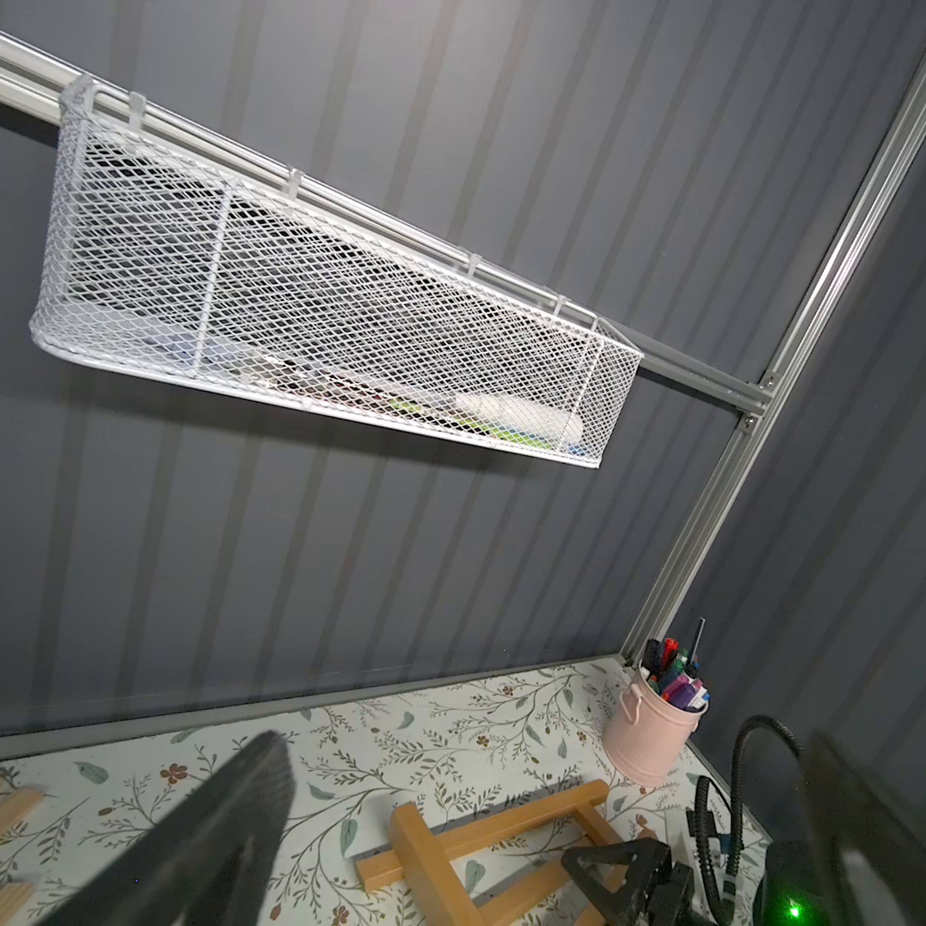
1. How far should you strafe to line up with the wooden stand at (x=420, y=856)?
9.6 centimetres to the left
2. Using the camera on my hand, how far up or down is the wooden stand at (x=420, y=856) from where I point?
35.8 centimetres down
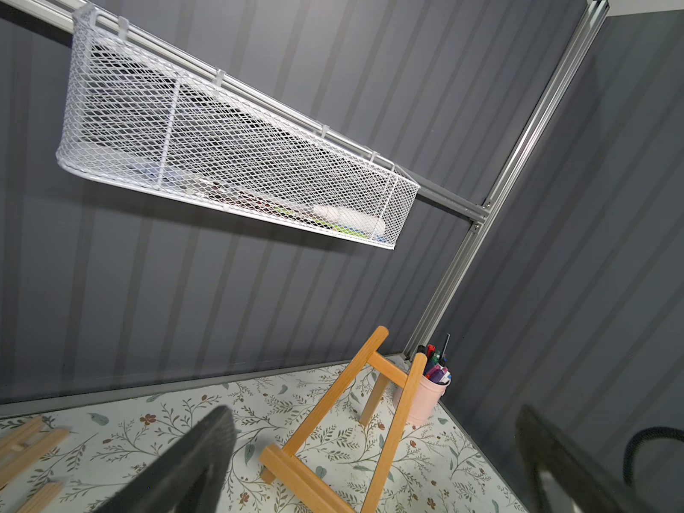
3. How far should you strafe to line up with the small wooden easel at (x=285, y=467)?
12.1 centimetres to the left
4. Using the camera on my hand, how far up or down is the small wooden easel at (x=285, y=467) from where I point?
33.6 centimetres down
